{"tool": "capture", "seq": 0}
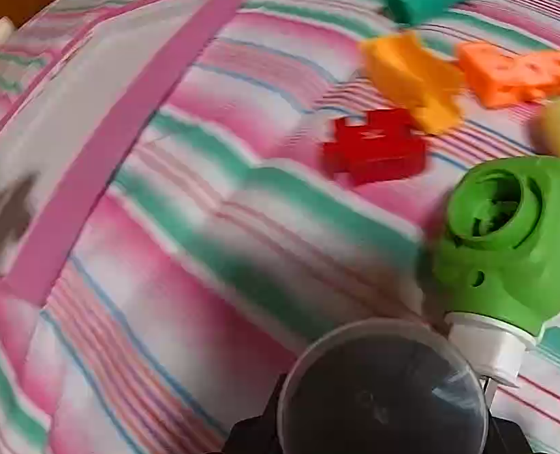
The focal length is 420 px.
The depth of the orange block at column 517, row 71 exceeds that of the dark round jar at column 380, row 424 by 106 millimetres.
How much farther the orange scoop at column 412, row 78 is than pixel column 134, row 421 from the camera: 31 millimetres.
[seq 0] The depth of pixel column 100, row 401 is 161 millimetres.
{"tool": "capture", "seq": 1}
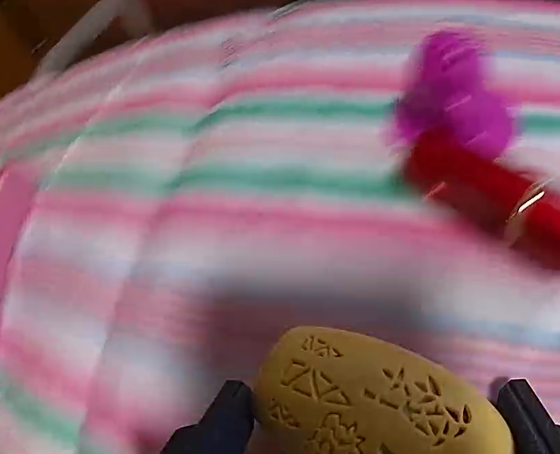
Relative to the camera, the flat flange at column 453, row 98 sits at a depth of 136 millimetres.
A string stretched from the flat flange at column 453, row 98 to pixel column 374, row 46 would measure 93 millimetres.
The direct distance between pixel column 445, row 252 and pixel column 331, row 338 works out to 58 millimetres.
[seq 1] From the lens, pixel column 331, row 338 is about 100 millimetres away.
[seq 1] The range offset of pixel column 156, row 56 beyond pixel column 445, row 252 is 186 millimetres.
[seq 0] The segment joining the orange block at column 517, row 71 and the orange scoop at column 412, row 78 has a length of 56 millimetres.
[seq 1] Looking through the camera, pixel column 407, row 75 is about 189 millimetres away.
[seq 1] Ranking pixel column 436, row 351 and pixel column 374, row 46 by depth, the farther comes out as pixel column 374, row 46.
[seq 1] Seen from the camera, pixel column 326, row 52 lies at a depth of 223 millimetres.
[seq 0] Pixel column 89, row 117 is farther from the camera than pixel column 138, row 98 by 53 millimetres.
